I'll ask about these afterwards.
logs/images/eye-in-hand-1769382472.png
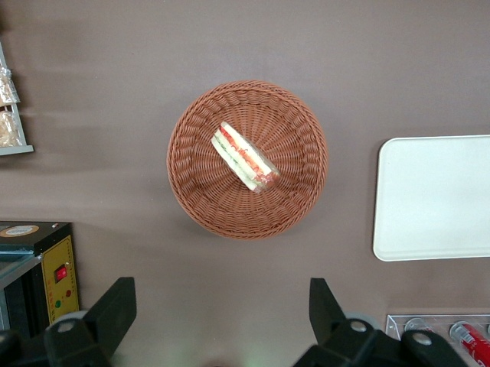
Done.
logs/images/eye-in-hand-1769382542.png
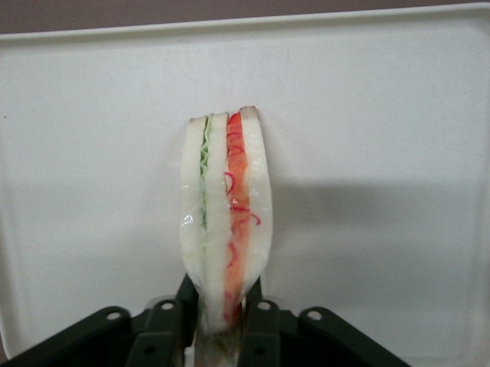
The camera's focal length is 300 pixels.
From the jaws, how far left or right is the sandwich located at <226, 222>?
Right by 0.1 inches.
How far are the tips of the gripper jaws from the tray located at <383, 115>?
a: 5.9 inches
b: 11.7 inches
a: 5.9 inches
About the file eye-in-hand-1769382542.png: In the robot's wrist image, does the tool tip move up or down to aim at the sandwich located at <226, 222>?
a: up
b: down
a: up
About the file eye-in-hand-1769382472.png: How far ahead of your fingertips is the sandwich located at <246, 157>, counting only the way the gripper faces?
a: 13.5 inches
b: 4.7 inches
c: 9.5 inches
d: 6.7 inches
a: 13.5 inches
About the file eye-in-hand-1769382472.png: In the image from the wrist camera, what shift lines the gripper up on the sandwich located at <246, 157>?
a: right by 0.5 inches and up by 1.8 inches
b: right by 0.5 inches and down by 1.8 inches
a: right by 0.5 inches and up by 1.8 inches
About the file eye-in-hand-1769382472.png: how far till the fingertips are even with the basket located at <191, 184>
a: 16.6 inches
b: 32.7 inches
a: 16.6 inches
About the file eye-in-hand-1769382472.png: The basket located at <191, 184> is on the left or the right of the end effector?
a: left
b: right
a: left
